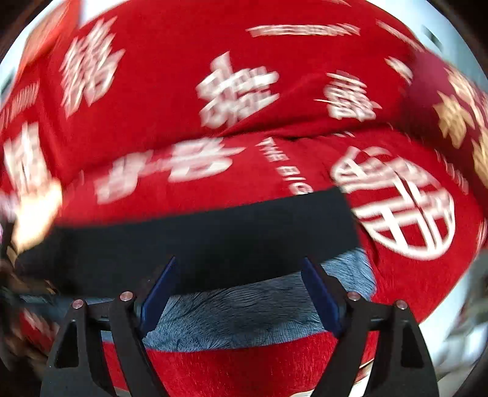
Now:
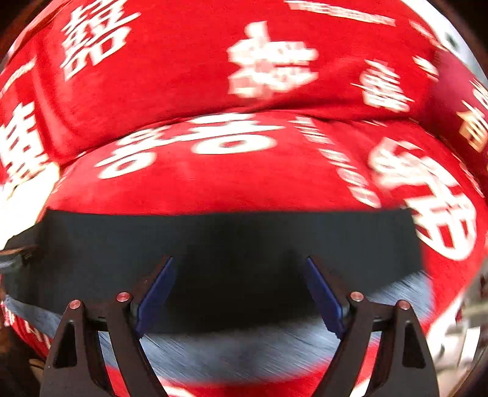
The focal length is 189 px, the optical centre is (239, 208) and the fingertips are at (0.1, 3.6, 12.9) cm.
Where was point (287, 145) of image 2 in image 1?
[245, 166]
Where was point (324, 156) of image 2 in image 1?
[280, 172]
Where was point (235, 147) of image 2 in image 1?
[202, 171]
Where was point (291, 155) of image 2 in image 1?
[248, 174]
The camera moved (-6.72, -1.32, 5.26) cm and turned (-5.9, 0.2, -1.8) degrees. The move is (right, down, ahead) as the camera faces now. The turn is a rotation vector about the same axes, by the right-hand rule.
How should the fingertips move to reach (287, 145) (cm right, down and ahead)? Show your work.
Same point in image 1: (245, 166)
Lens distortion: small
Without the rotation = (245, 166) rotated by (5.9, -0.2, 1.8) degrees = (246, 145)
Shift in x = 246 − 287 = -41 px
Pixels from centre = 246 − 239 = 7 px
Depth = (focal length × move right − pixels from centre × move ahead) ÷ shift = (189 × (-6.72) − 7 × 5.26) ÷ (-41) = (-1270.08 − 36.82) ÷ (-41) = -1306.9 ÷ (-41) = 31.9 cm
Right of the camera ≈ 8.6 cm
Down from the camera ≈ -11.3 cm
Offset = (right, down, depth) − fingertips = (8.6, -11.3, 31.9) − (0.1, 3.6, 12.9) = (8.5, -14.9, 19.0) cm
Is that point where the fingertips would close? no
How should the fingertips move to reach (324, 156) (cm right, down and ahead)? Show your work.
Same point in image 1: (280, 172)
Lens distortion: too large to triangulate
Estimated depth ≈ 29.7 cm
Right of the camera ≈ 14.8 cm
Down from the camera ≈ -9.0 cm
Offset = (right, down, depth) − fingertips = (14.8, -9.0, 29.7) − (0.1, 3.6, 12.9) = (14.7, -12.6, 16.8) cm
Is that point where the fingertips would close? no
